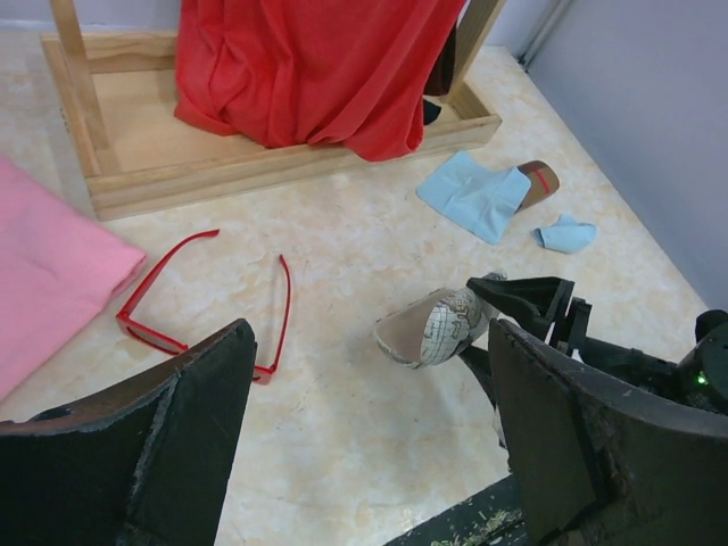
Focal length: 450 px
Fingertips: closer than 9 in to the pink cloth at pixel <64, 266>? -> nope
